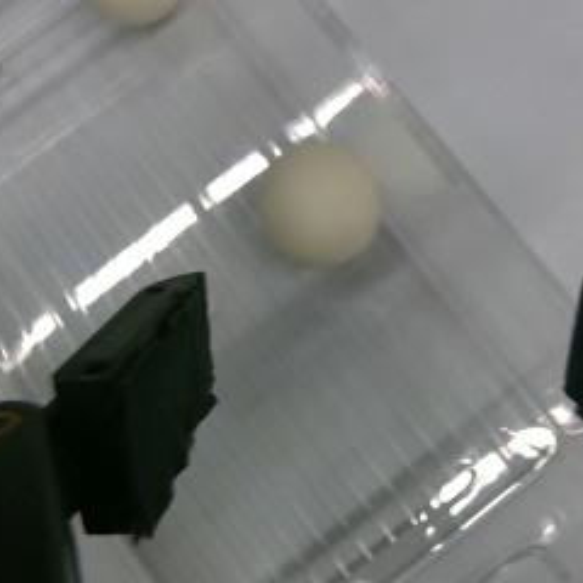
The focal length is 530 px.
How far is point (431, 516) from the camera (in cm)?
19.1
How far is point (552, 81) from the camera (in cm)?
20.1
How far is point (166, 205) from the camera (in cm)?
20.0
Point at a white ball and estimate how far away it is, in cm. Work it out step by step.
Location: (319, 210)
Edge pixels: (307, 264), (334, 146)
Span in the image = √((334 − 307)² + (264 − 146)²) = 121 px
Actual span ≈ 4.2 cm
Distance = focal length × actual span ÷ span in the image = 530 × 4.2 ÷ 121 = 18.4 cm
